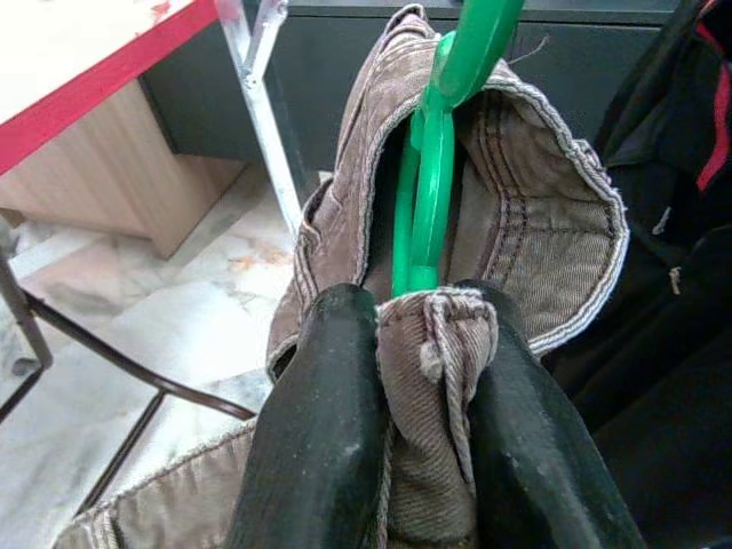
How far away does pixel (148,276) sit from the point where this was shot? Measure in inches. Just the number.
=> 42.5
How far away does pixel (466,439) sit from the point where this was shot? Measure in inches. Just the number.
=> 2.3
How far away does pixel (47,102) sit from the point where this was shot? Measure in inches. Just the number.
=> 10.4
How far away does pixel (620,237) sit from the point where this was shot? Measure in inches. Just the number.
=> 3.5
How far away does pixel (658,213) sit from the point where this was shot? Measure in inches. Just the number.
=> 13.0
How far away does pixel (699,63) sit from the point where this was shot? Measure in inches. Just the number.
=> 10.6
